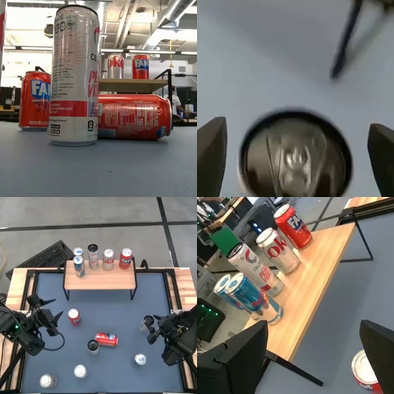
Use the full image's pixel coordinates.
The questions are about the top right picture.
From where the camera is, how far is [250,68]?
358mm

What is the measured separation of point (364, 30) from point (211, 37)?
231 mm

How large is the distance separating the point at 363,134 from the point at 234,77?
17.0cm

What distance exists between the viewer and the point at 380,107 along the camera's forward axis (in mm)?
340

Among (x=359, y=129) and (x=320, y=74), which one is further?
(x=320, y=74)

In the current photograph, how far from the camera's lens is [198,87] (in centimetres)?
33.2

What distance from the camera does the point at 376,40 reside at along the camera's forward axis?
0.42 m

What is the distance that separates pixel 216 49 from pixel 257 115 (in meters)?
0.12

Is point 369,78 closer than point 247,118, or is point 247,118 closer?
point 247,118

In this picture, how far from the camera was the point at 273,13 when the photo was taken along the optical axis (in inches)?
16.97

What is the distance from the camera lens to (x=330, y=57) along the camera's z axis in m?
0.38

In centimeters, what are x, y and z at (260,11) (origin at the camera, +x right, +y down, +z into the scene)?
(-5.6, -13.9, 43.2)

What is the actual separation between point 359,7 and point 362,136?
138mm

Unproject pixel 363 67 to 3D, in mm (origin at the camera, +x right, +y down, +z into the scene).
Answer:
(91, -43, 380)

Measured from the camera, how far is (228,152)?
0.28 m

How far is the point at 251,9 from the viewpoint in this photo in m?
0.43
